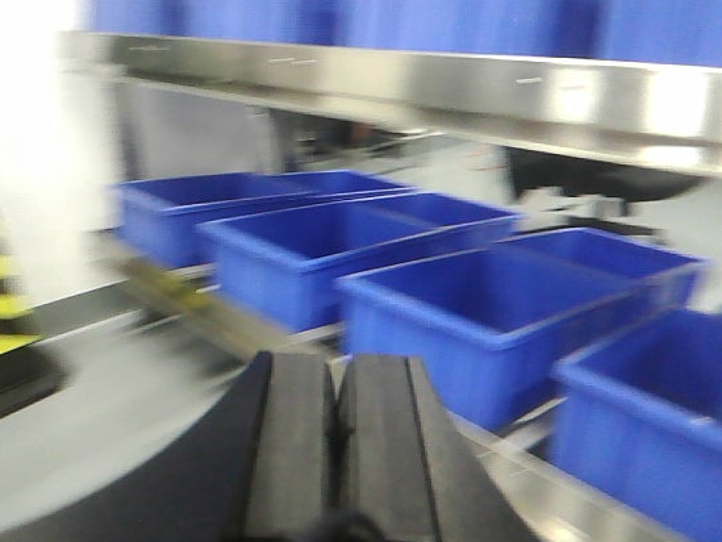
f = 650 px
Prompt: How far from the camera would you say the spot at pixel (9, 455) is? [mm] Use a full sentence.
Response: Along the camera's viewing axis, the spot at pixel (9, 455) is 1701mm out.

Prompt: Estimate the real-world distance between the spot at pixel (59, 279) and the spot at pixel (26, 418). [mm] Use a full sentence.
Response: The spot at pixel (59, 279) and the spot at pixel (26, 418) are 554mm apart.

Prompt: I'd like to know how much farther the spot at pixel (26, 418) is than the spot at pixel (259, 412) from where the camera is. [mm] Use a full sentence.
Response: The difference in camera distance, the spot at pixel (26, 418) minus the spot at pixel (259, 412), is 1758mm.

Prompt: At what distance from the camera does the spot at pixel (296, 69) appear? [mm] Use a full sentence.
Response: From where the picture was taken, the spot at pixel (296, 69) is about 1095mm away.

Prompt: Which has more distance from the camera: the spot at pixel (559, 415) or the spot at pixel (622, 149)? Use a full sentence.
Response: Of the spot at pixel (622, 149) and the spot at pixel (559, 415), the camera is farther from the spot at pixel (559, 415).

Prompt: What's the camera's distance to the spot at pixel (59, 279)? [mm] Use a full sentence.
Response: In camera coordinates, the spot at pixel (59, 279) has a depth of 2224mm.

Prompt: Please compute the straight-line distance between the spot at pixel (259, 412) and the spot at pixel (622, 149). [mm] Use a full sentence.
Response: A string stretched from the spot at pixel (259, 412) to the spot at pixel (622, 149) would measure 721mm.

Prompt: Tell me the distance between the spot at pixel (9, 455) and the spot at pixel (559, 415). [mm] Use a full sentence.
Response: The spot at pixel (9, 455) and the spot at pixel (559, 415) sit about 1460mm from each other.

